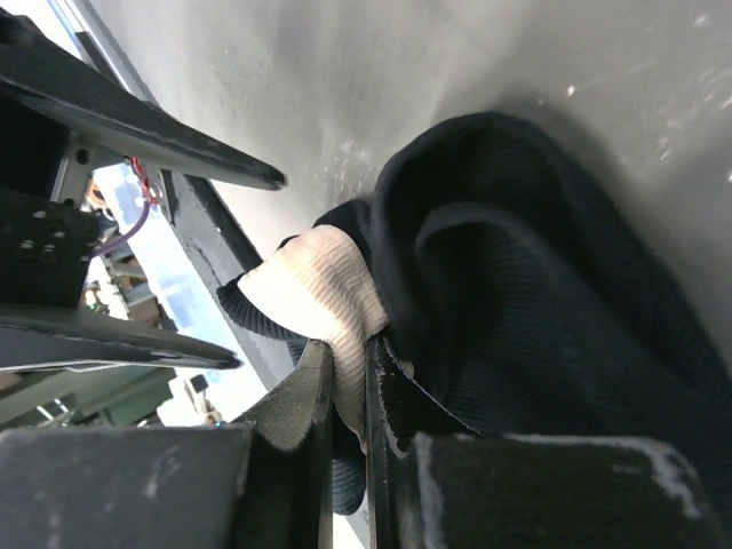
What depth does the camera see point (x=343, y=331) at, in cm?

It's 12.3 cm away.

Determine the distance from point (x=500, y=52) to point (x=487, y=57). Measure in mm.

About 3 mm.

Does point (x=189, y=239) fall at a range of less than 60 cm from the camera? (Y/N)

Y.

